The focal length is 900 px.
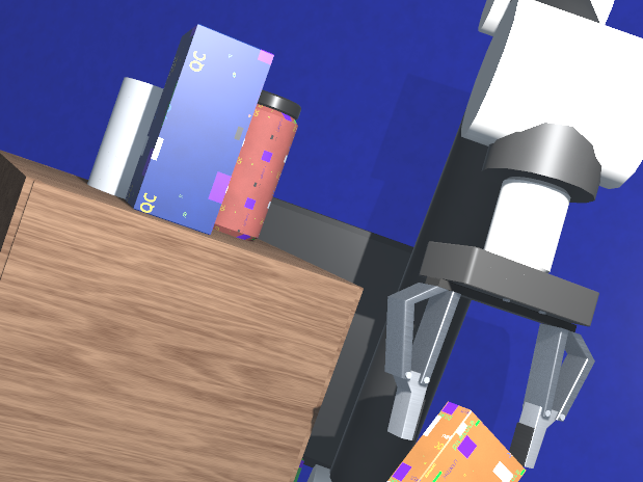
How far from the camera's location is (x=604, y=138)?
61.6 cm

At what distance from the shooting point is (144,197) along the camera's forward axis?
76.3 centimetres

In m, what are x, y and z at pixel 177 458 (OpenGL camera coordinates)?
(-0.123, -0.185, -0.761)

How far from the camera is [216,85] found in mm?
769

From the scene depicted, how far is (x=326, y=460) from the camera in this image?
1.212 metres

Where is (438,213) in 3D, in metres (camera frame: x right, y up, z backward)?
(0.129, 0.030, -0.999)

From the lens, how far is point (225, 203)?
0.909m

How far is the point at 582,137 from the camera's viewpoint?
0.618 meters

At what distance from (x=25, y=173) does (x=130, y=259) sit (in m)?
0.105

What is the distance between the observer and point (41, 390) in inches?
27.73

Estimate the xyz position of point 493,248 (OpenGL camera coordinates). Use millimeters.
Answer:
(121, -6, -636)

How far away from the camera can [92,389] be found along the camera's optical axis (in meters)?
0.722

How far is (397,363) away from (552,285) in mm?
124

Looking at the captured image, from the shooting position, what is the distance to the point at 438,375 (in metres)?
1.024
